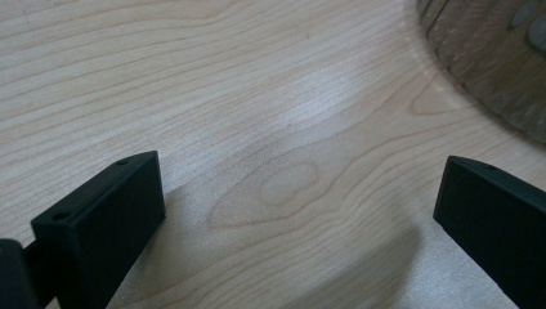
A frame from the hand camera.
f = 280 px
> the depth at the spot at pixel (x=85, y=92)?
11.3 centimetres.
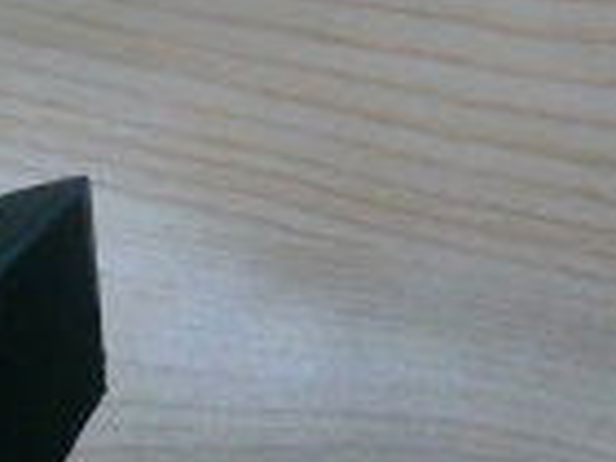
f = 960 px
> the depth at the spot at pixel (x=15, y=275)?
8.0 centimetres.
